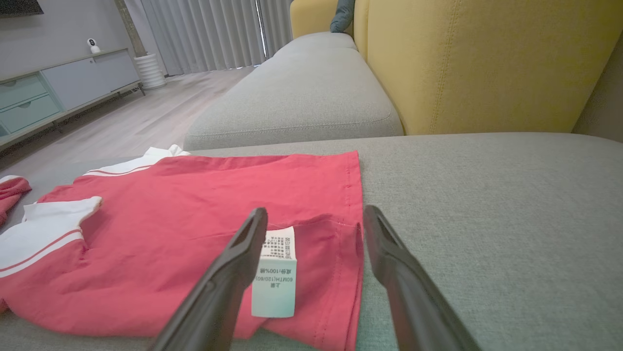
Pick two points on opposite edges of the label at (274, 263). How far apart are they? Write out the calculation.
True size ≈ 5.5 cm
Opposite edges: (272, 318), (276, 230)
Apparent size = √((276 - 272)² + (318 - 230)²) = 88 px
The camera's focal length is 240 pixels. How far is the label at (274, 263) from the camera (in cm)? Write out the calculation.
Distance from the camera = focal length · true size / apparent size = 240 · 5.5 / 88 = 15.0 cm
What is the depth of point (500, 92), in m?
0.42
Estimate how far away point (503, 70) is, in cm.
39.7
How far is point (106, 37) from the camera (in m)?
2.55
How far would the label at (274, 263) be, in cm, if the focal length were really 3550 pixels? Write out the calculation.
Distance from the camera = focal length · true size / apparent size = 3550 · 5.5 / 88 = 221.9 cm
